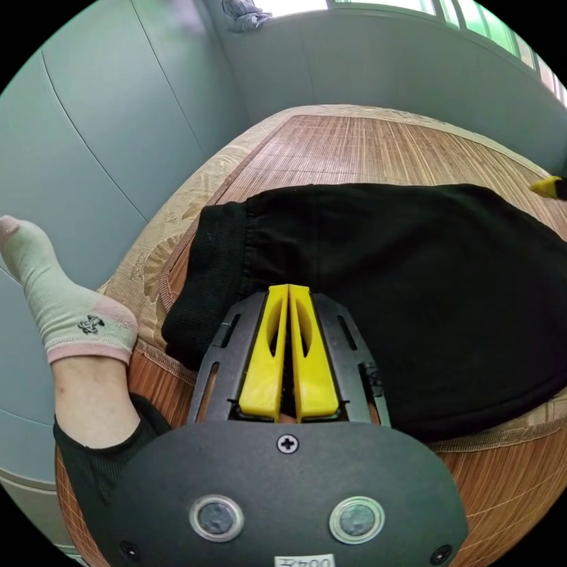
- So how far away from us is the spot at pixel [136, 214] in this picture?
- Estimated at 33.4 inches.
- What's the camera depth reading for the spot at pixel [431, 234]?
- The spot at pixel [431, 234] sits about 7.1 inches away.
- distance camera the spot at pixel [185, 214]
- About 12.0 inches.
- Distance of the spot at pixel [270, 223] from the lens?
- Around 8.3 inches.
